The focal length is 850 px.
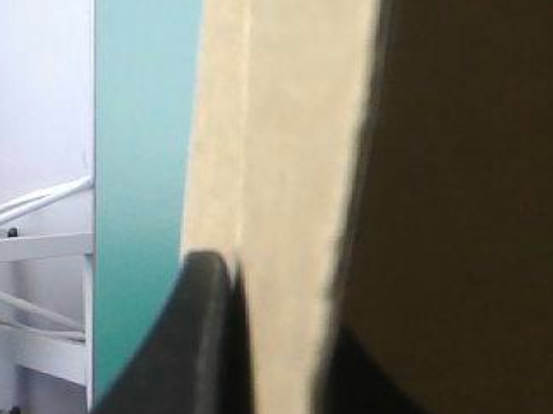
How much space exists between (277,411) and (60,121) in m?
2.383

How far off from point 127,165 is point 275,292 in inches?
16.44

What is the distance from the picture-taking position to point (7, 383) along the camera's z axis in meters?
2.695

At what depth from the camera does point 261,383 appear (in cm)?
9.2

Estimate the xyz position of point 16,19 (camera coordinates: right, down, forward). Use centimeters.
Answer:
(-81.4, -58.3, 258.1)

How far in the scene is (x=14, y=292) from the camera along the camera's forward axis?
2.598 meters

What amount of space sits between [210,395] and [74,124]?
228.5 cm

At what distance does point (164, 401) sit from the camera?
0.082m

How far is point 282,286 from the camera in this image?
89 mm

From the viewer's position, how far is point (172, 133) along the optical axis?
0.460 m

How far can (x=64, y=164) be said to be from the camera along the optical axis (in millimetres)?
2364

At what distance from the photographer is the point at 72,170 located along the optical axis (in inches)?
91.41

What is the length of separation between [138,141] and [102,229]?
2.68 inches

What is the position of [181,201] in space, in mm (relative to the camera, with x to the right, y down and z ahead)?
(-51, -3, 458)

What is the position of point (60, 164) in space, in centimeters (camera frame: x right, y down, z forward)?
(-60.8, -12.0, 238.2)

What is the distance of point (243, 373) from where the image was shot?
0.100m
